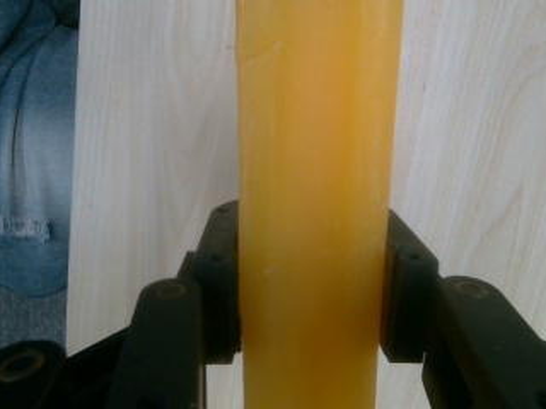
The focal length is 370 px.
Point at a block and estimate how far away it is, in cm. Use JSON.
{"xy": [314, 205], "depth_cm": 6.7}
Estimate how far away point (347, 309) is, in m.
0.071
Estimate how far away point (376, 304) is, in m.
0.074
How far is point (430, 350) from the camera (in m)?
0.071
